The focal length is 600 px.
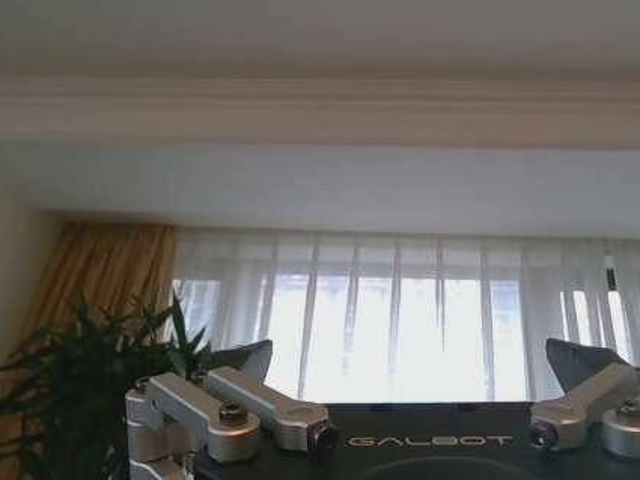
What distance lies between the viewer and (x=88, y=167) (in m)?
2.196

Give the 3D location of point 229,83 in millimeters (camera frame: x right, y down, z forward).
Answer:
(-297, -525, 1995)

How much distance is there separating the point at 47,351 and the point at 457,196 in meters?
1.419

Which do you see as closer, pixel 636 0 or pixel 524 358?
pixel 636 0

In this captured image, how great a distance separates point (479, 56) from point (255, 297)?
4.736ft

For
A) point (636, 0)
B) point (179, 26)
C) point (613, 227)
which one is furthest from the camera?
point (613, 227)

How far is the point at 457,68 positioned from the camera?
1.846 meters

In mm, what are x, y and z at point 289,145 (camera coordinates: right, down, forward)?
(-93, -308, 1921)

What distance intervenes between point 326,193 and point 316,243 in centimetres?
51.5

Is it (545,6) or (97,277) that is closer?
(545,6)

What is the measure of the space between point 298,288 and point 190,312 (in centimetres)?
48.1

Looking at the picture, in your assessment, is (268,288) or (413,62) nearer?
(413,62)

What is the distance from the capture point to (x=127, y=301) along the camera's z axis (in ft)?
8.390

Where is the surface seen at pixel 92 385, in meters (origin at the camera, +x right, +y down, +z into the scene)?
(-0.601, 0.387, 1.664)

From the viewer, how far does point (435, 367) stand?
241.6 centimetres

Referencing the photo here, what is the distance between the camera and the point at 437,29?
1705mm

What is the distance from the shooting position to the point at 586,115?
5.901 ft

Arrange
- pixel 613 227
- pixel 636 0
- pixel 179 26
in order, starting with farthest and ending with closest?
1. pixel 613 227
2. pixel 179 26
3. pixel 636 0

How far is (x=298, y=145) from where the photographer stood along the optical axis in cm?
191.5

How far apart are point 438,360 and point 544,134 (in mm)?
1060

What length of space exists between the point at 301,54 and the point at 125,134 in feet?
2.093

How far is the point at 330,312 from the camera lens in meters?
2.581

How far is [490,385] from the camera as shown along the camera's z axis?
235.3 cm
